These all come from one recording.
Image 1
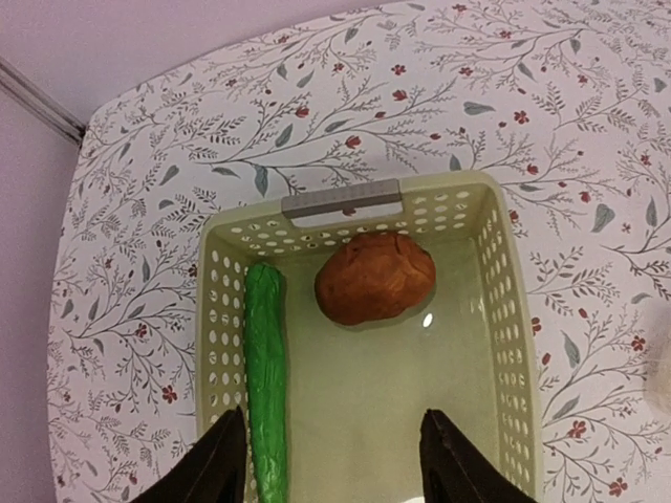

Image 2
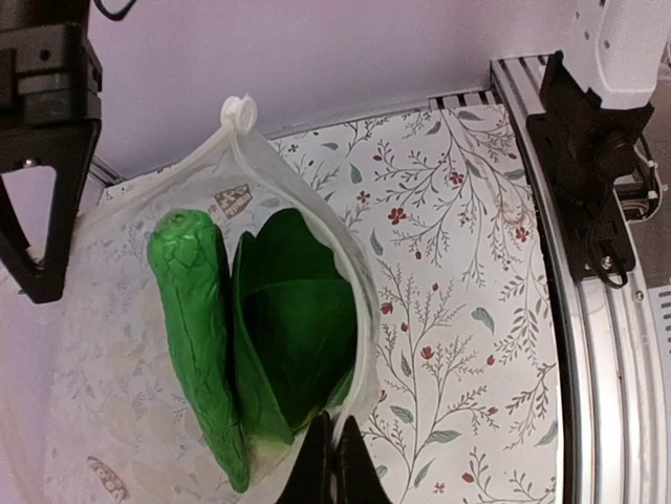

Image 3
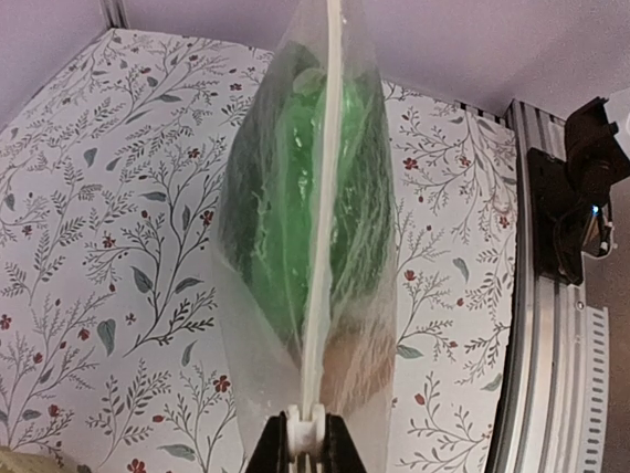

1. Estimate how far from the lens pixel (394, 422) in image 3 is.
28.5 centimeters.
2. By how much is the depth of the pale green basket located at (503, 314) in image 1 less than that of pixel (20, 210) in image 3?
13.5 centimeters.
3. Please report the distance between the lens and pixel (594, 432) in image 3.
28.0 centimeters.
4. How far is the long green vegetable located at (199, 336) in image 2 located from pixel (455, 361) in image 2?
23.4 centimeters.
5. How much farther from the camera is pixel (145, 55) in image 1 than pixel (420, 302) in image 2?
11.5 centimeters.
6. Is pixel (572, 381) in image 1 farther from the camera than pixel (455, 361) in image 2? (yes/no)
No.
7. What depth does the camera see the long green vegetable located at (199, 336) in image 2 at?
12.6 centimeters.
